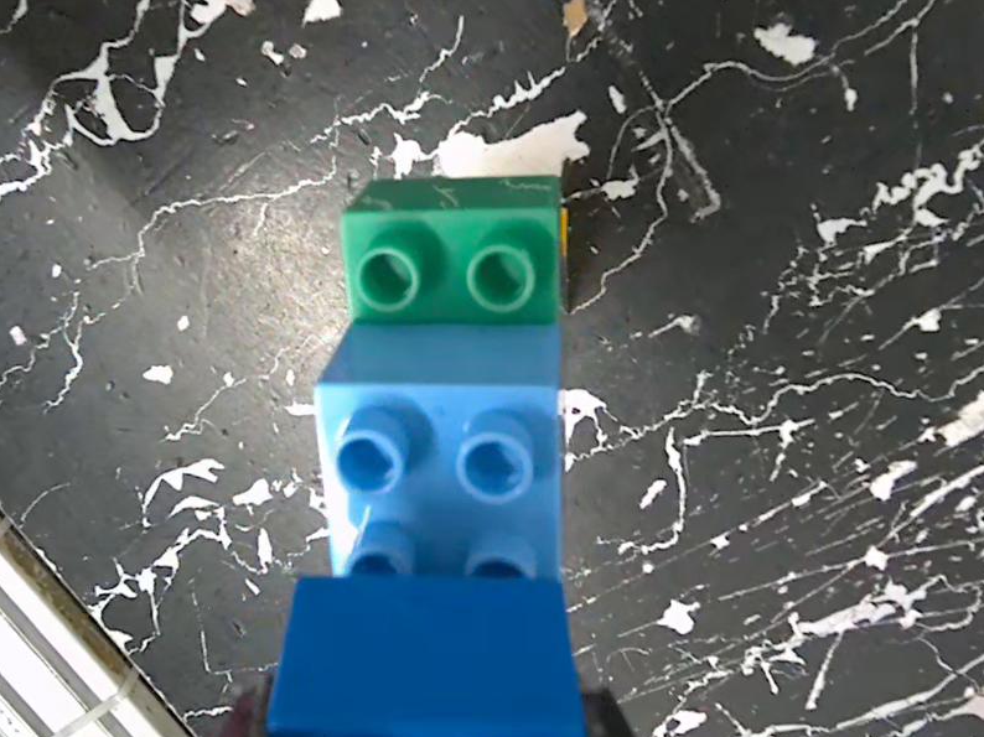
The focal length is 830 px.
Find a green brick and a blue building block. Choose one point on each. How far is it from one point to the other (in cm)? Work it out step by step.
Green brick: at (451, 249), depth ≈ 11.6 cm
Blue building block: at (435, 398), depth ≈ 10.5 cm
Difference across the image ≈ 1.8 cm
Depth difference = 11.6 - 10.5 = 1.1 cm
Straight-line distance = sqrt(difference across the image^2 + depth difference^2) = sqrt(1.8^2 + 1.1^2) = 2.1 cm
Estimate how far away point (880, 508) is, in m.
0.244
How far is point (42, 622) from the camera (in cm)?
31.0
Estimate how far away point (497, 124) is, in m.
0.228
